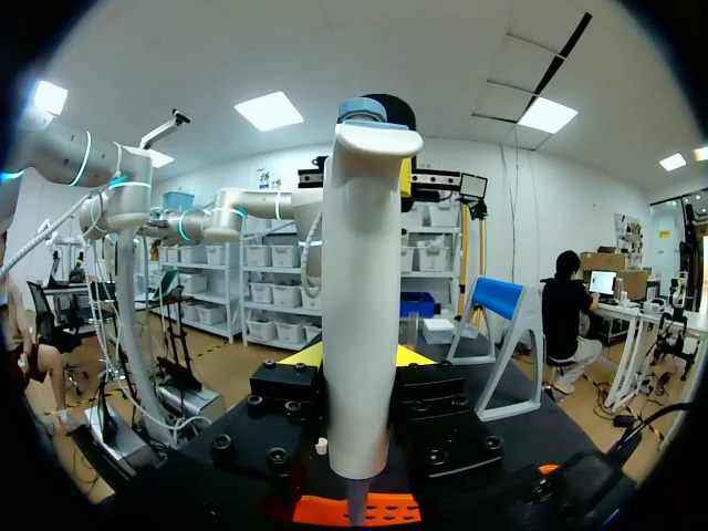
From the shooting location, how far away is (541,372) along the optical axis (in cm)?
31.0

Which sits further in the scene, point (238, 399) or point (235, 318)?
point (235, 318)

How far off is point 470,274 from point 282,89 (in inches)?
110.80

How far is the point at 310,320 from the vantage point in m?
2.647

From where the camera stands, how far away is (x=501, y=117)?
1.884 metres

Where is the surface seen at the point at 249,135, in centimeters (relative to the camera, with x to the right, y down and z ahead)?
(-143.3, -161.4, 252.0)

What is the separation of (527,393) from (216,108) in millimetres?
3101

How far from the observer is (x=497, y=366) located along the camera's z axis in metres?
0.332

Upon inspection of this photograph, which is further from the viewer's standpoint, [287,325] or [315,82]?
[287,325]

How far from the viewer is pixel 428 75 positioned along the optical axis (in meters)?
1.486

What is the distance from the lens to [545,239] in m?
2.346

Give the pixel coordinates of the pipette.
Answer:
[364, 278]

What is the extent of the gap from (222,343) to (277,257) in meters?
1.340

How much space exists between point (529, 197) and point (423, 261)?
1.865m

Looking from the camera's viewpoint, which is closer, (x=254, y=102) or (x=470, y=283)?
(x=254, y=102)

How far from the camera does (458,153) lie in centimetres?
256.1

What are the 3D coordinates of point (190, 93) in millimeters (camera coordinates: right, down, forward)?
(-1659, -1631, 1404)

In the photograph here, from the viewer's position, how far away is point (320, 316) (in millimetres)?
2620
